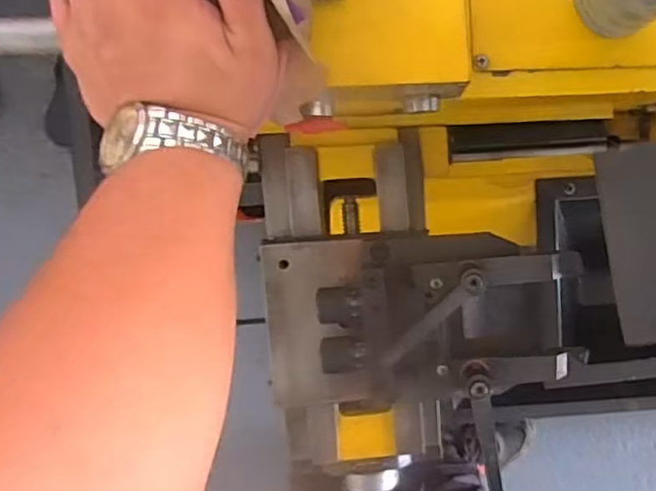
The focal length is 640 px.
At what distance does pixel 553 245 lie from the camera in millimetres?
838

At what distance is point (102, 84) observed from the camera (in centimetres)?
37.4

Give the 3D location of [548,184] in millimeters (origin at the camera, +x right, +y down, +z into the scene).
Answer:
(300, -83, 823)

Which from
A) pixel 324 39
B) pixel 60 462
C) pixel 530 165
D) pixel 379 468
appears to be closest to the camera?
pixel 60 462

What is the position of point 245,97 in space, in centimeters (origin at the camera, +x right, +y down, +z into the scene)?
(-3.8, -7.8, 35.7)

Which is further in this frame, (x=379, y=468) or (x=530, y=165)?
(x=530, y=165)

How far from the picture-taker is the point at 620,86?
1.486ft

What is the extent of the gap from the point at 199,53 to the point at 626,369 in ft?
2.517

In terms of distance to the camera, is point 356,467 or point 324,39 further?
point 356,467

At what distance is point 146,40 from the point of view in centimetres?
34.8

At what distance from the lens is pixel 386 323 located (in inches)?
21.43

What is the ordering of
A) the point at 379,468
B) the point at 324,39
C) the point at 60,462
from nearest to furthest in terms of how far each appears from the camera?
the point at 60,462 < the point at 324,39 < the point at 379,468

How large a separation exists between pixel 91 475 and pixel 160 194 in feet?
0.409

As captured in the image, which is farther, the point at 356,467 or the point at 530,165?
the point at 530,165

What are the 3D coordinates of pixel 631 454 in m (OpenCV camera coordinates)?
(0.631, 0.440, 1.233)

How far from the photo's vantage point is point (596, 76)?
17.92 inches

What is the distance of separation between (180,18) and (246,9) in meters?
0.031

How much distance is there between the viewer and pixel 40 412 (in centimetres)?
23.7

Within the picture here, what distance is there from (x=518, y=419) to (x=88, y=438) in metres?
1.129

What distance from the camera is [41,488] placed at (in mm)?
226

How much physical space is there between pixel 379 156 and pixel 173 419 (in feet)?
1.253

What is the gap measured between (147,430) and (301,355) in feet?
1.211

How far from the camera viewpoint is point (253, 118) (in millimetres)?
371
